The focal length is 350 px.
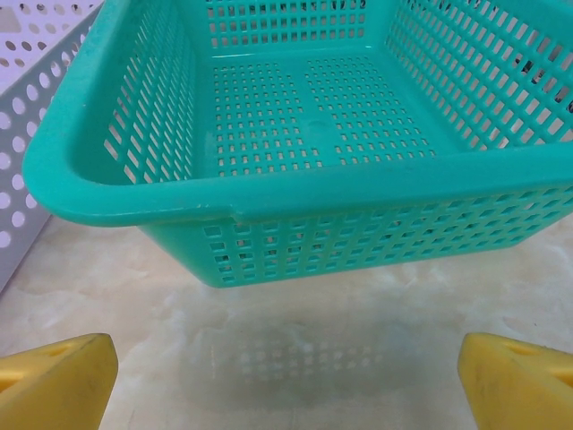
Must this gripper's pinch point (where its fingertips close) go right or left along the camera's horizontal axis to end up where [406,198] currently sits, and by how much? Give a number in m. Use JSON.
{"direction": "right", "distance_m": 0.033}

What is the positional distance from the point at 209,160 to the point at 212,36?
16.7cm

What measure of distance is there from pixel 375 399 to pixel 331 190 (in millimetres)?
112

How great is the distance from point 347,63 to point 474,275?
0.881ft

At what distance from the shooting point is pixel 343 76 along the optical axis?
1.161 feet

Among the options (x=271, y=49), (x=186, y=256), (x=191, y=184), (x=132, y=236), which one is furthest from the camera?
(x=271, y=49)

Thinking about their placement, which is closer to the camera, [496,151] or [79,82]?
[496,151]

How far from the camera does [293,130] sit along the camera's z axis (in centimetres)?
29.2

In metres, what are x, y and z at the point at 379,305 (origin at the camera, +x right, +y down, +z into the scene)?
(0.050, 0.047, 0.189)

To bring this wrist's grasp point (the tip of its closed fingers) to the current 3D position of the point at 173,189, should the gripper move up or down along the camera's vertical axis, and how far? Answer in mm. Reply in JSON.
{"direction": "up", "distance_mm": 43}

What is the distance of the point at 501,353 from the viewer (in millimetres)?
77

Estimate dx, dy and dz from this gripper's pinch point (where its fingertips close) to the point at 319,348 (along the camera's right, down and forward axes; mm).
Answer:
(15, 29, 80)

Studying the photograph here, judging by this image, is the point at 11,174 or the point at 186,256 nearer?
the point at 186,256

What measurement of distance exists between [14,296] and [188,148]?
133 millimetres

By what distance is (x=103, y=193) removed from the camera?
95 mm

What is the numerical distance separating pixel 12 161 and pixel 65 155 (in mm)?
120

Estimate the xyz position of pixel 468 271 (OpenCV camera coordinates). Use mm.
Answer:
(106, 31, 203)

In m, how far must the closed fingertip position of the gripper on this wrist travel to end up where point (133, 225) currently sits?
0.05

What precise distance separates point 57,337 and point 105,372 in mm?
113

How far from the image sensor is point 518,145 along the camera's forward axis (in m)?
0.22

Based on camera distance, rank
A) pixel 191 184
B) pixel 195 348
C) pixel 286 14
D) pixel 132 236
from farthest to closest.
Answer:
pixel 286 14 → pixel 132 236 → pixel 195 348 → pixel 191 184

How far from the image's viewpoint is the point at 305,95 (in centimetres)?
32.9

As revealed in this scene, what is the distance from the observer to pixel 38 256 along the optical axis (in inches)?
8.26

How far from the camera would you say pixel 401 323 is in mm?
182

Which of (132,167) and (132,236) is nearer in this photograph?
(132,167)

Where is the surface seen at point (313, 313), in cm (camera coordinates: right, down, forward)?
(1.4, 5.0, 18.6)

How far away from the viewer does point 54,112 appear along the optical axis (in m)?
0.12
